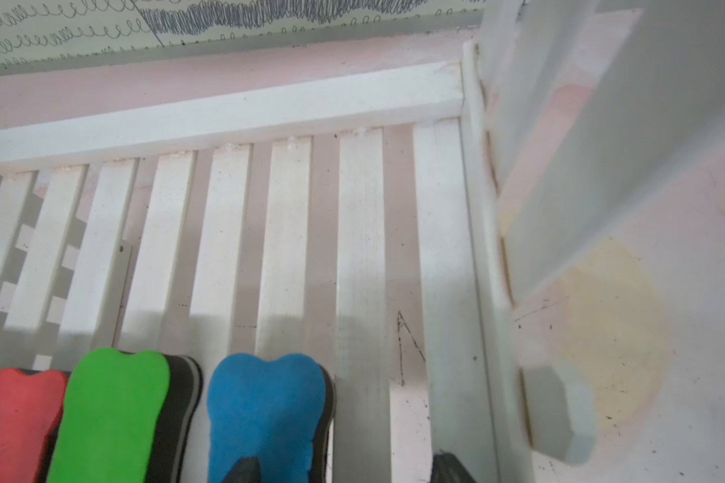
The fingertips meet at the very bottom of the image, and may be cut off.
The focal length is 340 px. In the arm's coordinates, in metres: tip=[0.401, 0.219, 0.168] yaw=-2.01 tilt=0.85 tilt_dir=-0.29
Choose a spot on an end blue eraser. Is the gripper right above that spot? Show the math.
End blue eraser: at (262, 402)
Spot straight below the gripper: (352, 467)
Gap right in the picture: about -0.022 m
Gap up in the picture: about 0.017 m
Picture right, in the arm's axes = (cos(yaw), sin(yaw)) = (cos(-2.01), sin(-2.01)) = (-0.425, -0.905)
Picture up, in the arm's axes = (-sin(yaw), cos(yaw)) = (0.905, -0.425)
Move = gap right * picture right + gap up * picture up = -0.022 * (-0.425, -0.905) + 0.017 * (0.905, -0.425) = (0.025, 0.013) m
Goal = tip + move = (0.401, 0.219) + (0.025, 0.013) = (0.426, 0.232) m
Distance to move = sqrt(0.025^2 + 0.013^2) = 0.028 m
Lined up (within 0.02 m)? 0.028 >= 0.02, so no
